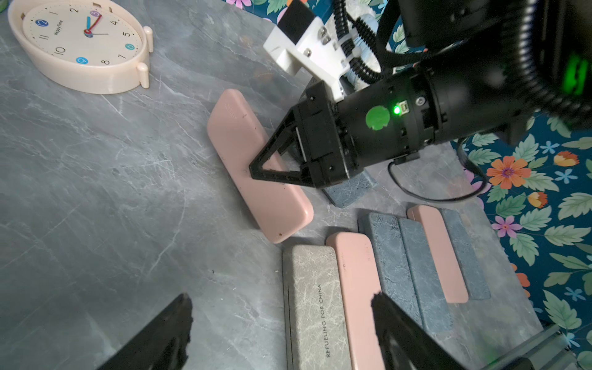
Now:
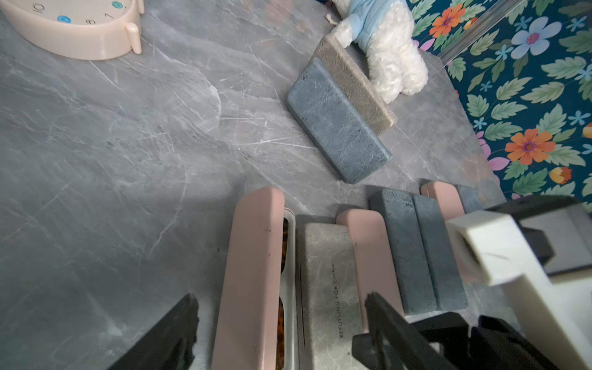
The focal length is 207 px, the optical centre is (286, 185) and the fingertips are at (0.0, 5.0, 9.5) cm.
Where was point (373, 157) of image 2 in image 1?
[359, 184]
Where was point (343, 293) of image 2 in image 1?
[329, 313]
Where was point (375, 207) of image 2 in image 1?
[363, 229]
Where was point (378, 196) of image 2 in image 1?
[365, 219]
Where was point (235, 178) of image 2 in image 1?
[231, 202]
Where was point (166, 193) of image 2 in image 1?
[166, 216]
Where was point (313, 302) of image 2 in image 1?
[300, 323]
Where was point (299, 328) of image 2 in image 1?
[288, 349]
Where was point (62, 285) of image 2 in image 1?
[63, 306]
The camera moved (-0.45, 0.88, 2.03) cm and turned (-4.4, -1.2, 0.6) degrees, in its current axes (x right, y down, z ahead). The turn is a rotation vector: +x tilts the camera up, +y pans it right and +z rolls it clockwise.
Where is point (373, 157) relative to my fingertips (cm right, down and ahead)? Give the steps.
In image 1: (359, 184)
Lens distortion: small, but non-square pixels can throw off triangulation
Estimated depth ≈ 27.0 cm
Right of the camera ≈ 11.3 cm
Down from the camera ≈ -3.5 cm
From the fingertips = (right, down, depth) - fingertips = (11.3, -3.5, 27.0) - (0.0, 5.0, 9.5) = (11.3, -8.5, 17.5) cm
Would closing now pinch that exact spot? no
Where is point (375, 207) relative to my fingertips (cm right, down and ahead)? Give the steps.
In image 1: (363, 229)
Lens distortion: small
Corrected for the turn = (363, 229) rotated by (4.4, 1.2, -0.6) degrees = (367, 212)
Disparity in x = 367 - 375 = -8 px, too small to triangulate
Estimated depth ≈ 31.7 cm
Right of the camera ≈ 13.6 cm
Down from the camera ≈ 3.1 cm
From the fingertips = (right, down, depth) - fingertips = (13.6, 3.1, 31.7) - (0.0, 5.0, 9.5) = (13.6, -1.9, 22.2) cm
Would closing now pinch that exact spot? no
